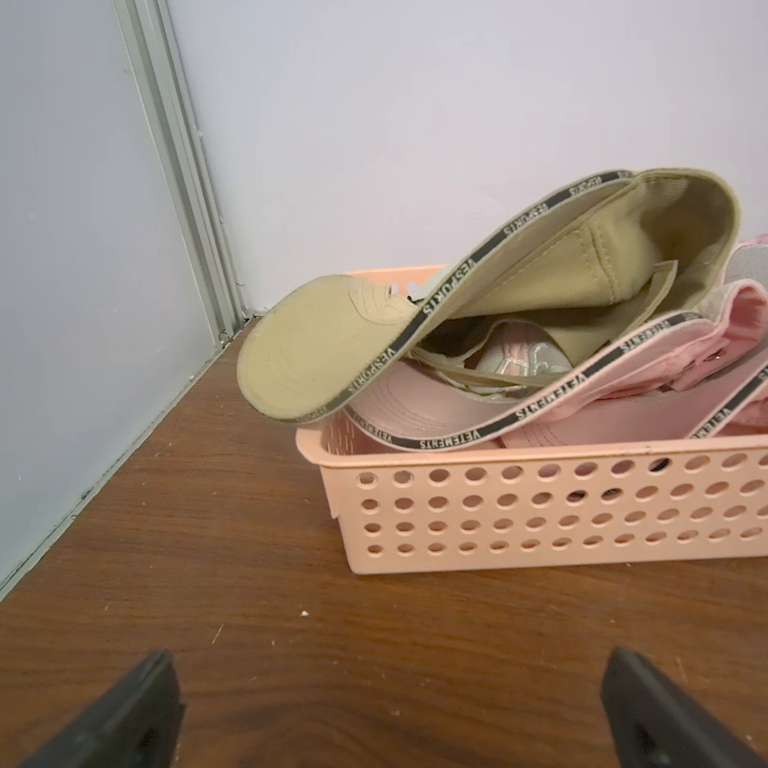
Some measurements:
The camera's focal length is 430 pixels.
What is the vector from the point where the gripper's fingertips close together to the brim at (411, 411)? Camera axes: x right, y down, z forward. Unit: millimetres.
(12, -52, 96)
